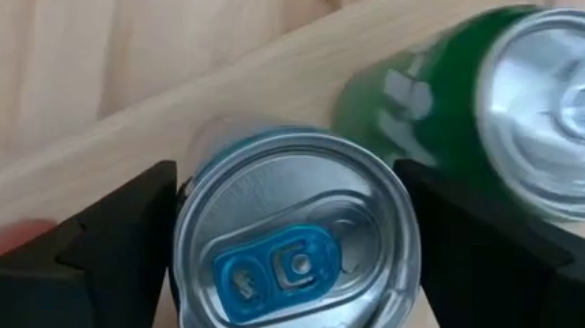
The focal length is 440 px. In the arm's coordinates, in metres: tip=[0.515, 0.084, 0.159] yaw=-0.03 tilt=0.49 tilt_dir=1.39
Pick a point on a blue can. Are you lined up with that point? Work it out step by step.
Blue can: at (294, 252)
Going straight down, the gripper lands at: (293, 175)
Error right in the picture ≈ -0.005 m
Error up in the picture ≈ -0.014 m
Picture right, in the arm's axes = (cos(yaw), sin(yaw)) = (cos(-0.03), sin(-0.03)) = (1.000, -0.030)
Picture up, in the arm's axes = (-sin(yaw), cos(yaw)) = (0.030, 1.000)
Move = error right * picture right + error up * picture up = -0.005 * (1.000, -0.030) + (-0.014) * (0.030, 1.000) = (-0.005, -0.014) m
Target = tip + move = (0.515, 0.084) + (-0.005, -0.014) = (0.510, 0.070) m
Length of the move = sqrt((-0.005)^2 + (-0.014)^2) = 0.015 m
Lined up (within 0.02 m)? 0.015 < 0.02, so yes
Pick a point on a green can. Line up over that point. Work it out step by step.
Green can: at (505, 112)
Going straight down, the gripper lands at: (293, 175)
Error right in the picture ≈ 0.051 m
Error up in the picture ≈ 0.016 m
Picture right, in the arm's axes = (cos(yaw), sin(yaw)) = (cos(-0.03), sin(-0.03)) = (1.000, -0.030)
Picture up, in the arm's axes = (-sin(yaw), cos(yaw)) = (0.030, 1.000)
Move = error right * picture right + error up * picture up = 0.051 * (1.000, -0.030) + 0.016 * (0.030, 1.000) = (0.051, 0.014) m
Target = tip + move = (0.515, 0.084) + (0.051, 0.014) = (0.566, 0.098) m
Length of the move = sqrt(0.051^2 + 0.014^2) = 0.053 m
Lined up already (within 0.02 m)? 0.053 >= 0.02, so no
